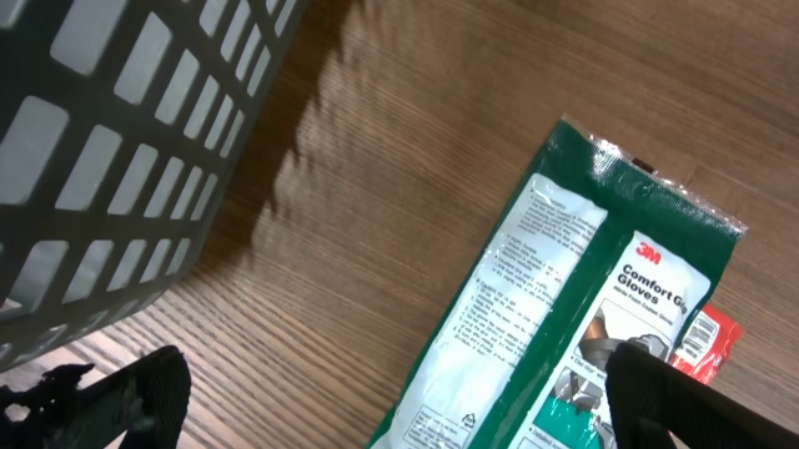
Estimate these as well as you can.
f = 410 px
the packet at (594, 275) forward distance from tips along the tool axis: 13.7 centimeters
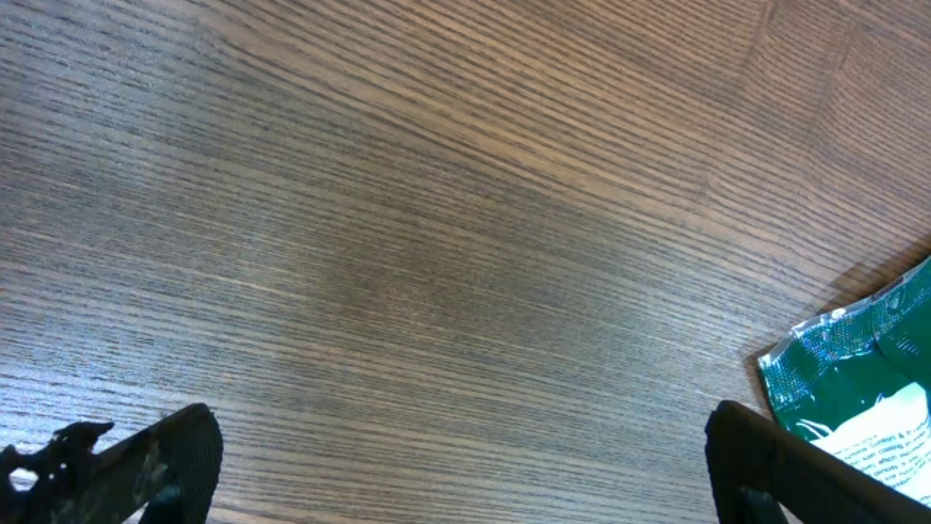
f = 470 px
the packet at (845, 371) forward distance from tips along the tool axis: 7.7 centimeters
